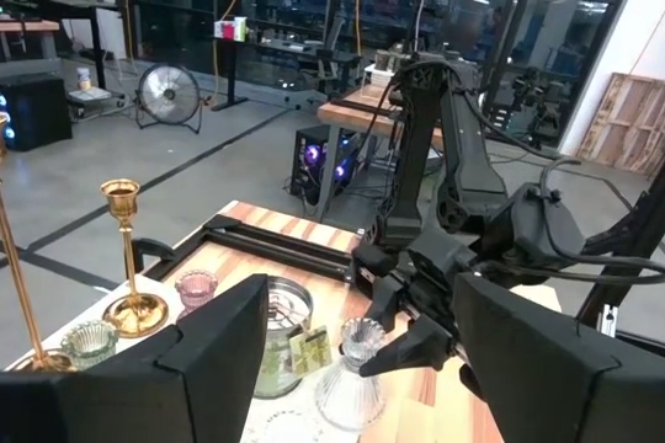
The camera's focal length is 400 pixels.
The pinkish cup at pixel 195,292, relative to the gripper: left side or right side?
left
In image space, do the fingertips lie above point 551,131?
no
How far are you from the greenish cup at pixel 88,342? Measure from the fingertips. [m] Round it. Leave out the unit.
0.28
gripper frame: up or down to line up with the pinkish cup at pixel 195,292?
down
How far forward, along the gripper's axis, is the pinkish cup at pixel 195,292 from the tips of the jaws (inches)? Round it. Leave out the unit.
9
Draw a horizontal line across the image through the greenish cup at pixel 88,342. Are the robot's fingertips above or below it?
above
